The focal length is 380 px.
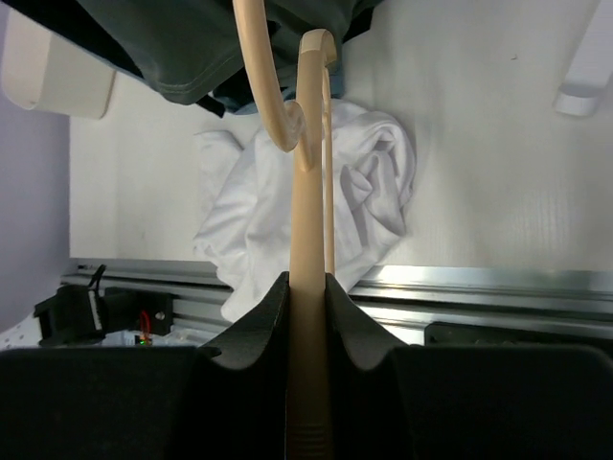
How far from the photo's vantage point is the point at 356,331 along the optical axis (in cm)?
8.9

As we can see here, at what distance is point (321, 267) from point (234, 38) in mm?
196

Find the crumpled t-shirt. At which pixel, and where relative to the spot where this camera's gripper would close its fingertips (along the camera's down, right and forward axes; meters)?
(251, 220), offset (-0.033, -0.059, 0.242)

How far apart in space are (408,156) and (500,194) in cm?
8.9

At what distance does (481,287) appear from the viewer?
34.5 centimetres

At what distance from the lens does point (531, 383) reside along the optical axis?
0.103ft

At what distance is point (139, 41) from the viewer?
0.21 m

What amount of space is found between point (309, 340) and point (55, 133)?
949mm

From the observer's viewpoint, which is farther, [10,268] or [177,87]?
[10,268]

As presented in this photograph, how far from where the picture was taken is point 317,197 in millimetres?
135

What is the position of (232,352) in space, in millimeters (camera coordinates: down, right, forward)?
(23, -15, 73)

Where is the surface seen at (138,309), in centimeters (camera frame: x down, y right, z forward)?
(12.6, -29.0, 62.9)

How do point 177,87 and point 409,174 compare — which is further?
point 409,174

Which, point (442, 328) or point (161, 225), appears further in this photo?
point (161, 225)

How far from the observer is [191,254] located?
576 mm

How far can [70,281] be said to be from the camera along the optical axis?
2.651ft

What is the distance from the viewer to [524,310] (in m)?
0.33

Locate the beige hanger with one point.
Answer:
(308,205)

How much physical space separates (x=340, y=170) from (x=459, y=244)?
13.6 cm
